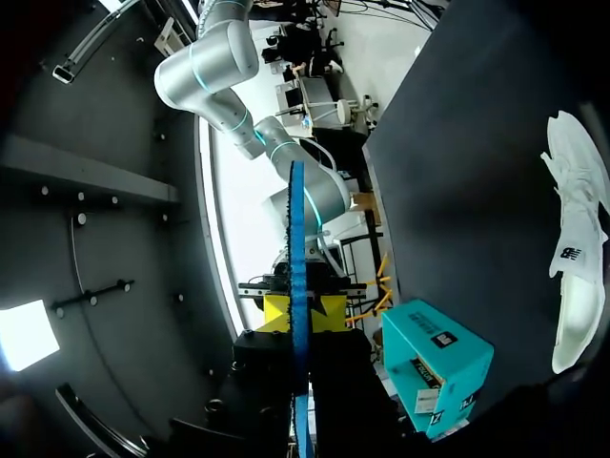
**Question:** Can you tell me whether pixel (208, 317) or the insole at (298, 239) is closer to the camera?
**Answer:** the insole at (298, 239)

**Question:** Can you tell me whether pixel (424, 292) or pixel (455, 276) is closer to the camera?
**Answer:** pixel (455, 276)

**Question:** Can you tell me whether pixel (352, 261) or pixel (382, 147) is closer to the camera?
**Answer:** pixel (382, 147)

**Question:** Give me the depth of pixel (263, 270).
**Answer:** 317 cm

